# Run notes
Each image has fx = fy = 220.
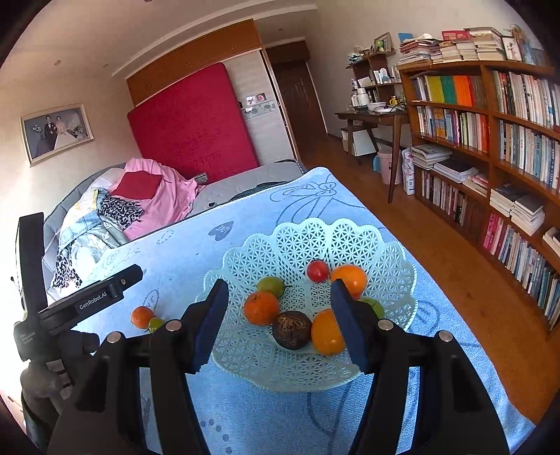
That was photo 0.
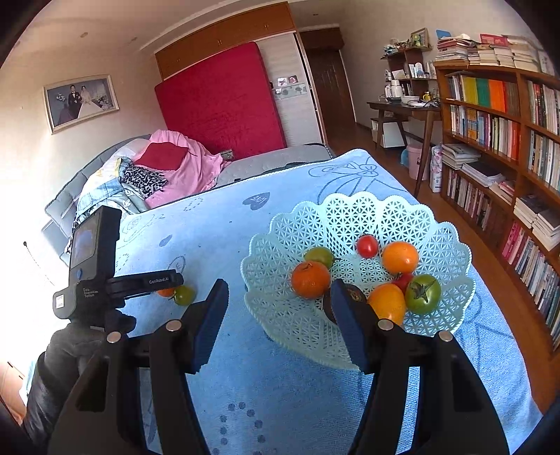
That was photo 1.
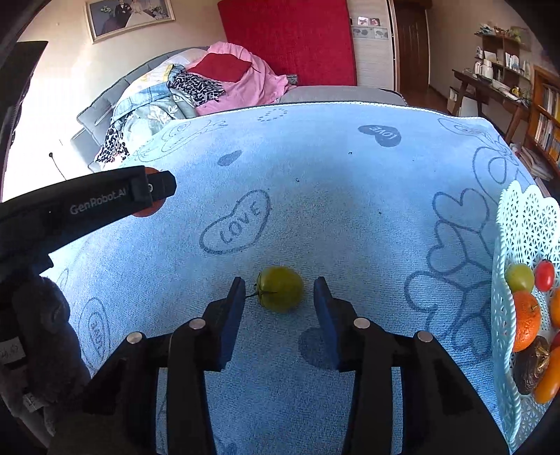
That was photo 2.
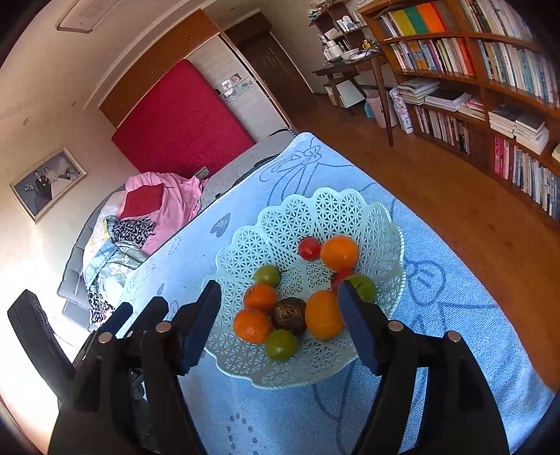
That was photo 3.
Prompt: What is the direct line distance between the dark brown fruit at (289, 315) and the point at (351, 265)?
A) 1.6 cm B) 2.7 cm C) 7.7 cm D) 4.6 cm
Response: C) 7.7 cm

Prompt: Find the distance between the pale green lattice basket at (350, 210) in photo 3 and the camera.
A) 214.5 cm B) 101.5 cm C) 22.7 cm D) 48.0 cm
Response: C) 22.7 cm

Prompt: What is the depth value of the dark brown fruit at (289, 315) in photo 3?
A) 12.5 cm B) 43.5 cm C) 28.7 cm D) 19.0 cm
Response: D) 19.0 cm

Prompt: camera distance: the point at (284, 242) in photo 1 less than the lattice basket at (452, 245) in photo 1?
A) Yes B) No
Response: B) No

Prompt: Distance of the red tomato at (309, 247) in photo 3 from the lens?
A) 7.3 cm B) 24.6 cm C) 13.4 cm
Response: B) 24.6 cm

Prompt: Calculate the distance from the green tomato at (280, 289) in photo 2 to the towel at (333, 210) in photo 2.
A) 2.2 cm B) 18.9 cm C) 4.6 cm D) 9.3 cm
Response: D) 9.3 cm

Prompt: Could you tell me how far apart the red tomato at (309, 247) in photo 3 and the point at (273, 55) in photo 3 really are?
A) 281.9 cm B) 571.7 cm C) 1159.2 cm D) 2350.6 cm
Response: B) 571.7 cm

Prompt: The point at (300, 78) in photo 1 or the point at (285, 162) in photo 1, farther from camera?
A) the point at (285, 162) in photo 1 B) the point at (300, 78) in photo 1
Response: B) the point at (300, 78) in photo 1

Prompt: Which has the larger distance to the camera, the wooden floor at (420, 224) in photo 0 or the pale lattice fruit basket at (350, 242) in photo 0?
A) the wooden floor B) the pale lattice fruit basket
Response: A) the wooden floor

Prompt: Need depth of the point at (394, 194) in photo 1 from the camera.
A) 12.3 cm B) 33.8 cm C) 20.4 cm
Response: B) 33.8 cm

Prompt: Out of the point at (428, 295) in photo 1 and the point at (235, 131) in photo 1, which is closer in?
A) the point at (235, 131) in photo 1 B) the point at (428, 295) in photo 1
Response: B) the point at (428, 295) in photo 1

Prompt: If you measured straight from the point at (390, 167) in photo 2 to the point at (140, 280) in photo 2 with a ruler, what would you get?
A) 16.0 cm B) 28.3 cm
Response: B) 28.3 cm

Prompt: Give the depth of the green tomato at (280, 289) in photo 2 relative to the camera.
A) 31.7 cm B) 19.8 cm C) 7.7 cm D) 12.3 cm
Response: D) 12.3 cm

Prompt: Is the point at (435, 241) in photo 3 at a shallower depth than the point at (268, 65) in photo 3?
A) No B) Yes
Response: B) Yes

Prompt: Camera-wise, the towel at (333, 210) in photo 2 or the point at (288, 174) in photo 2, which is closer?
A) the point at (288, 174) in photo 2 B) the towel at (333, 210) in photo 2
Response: B) the towel at (333, 210) in photo 2

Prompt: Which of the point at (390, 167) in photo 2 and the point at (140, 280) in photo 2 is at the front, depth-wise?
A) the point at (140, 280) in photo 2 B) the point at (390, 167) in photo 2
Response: A) the point at (140, 280) in photo 2

